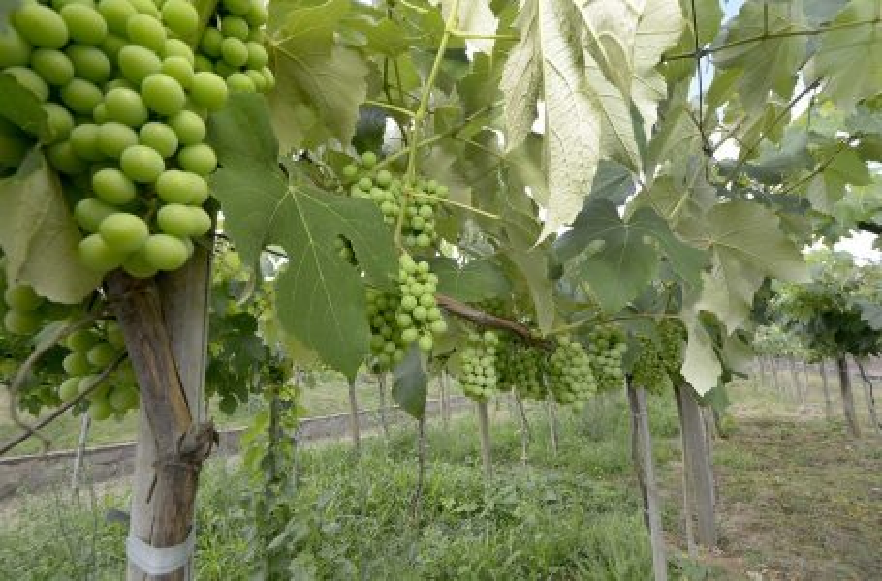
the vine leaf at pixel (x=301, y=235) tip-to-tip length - 21 centimetres
